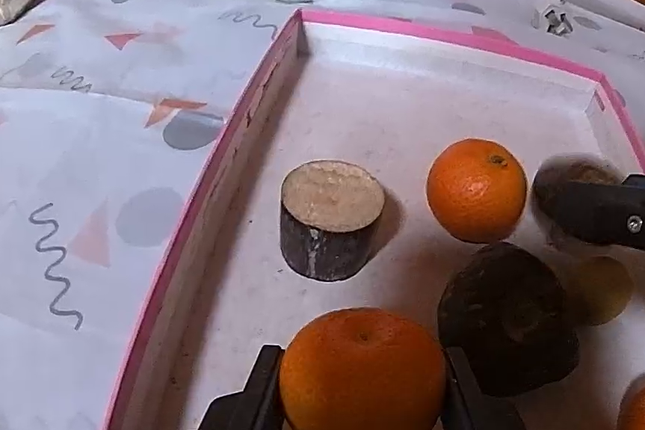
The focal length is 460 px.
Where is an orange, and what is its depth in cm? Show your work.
Location: (362, 375)
Endpoints: (279, 385), (444, 385)
Size in the image = 444 - 279 = 165 px
Actual size: about 3.7 cm
Depth = focal length * actual size / size in the image = 460 * 3.7 / 165 = 10.3 cm
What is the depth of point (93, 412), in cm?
12.2
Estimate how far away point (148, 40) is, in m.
0.253
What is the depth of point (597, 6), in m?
0.377
